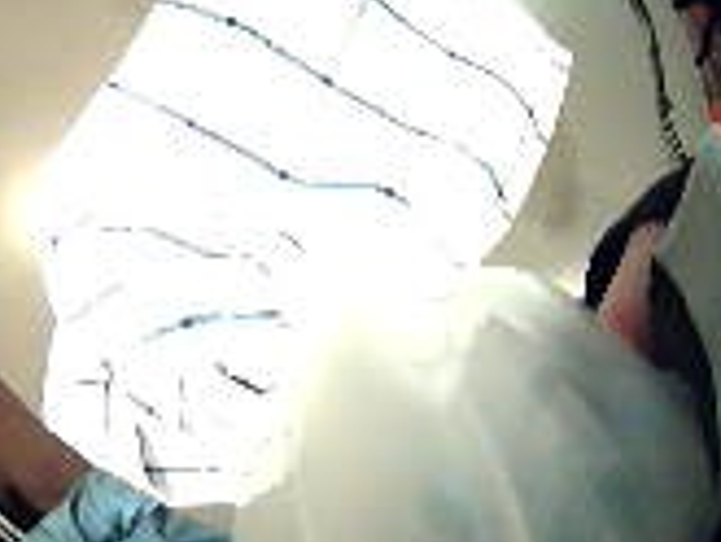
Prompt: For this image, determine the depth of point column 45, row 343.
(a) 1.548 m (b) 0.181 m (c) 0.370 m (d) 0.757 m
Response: (b) 0.181 m

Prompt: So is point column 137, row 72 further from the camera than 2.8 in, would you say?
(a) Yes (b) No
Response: (a) Yes

